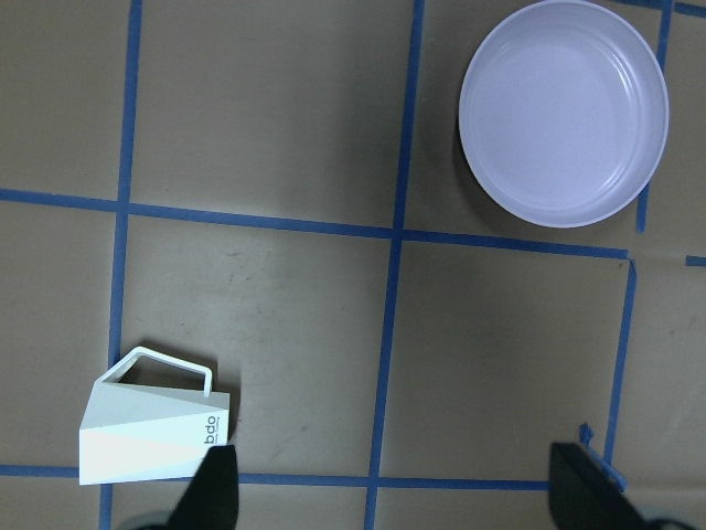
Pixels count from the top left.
Question: gripper has to go right for the plate seen at [565, 104]? Write 1 for yes and 0 for no.
Answer: 1

Question: In the direction the gripper is pointing, how far off is the plate seen at [565, 104]?
Answer: 33.9 cm

Question: In camera terms, does the TCP go up or down to point at the plate seen at [565, 104]?
Answer: up

